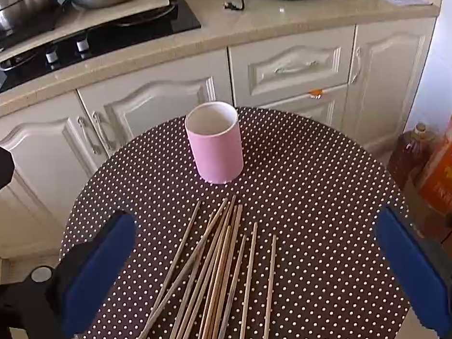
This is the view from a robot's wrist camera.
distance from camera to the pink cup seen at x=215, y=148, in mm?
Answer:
Depth: 432 mm.
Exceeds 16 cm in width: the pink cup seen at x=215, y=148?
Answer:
No
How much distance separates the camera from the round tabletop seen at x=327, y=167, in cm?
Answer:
Roughly 49.9 cm.
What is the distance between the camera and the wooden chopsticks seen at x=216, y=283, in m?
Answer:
Its depth is about 0.347 m.
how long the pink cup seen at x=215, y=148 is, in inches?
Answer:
Approximately 5.3 in.
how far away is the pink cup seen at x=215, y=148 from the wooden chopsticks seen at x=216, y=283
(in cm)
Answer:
Straight line: 19.1 cm.
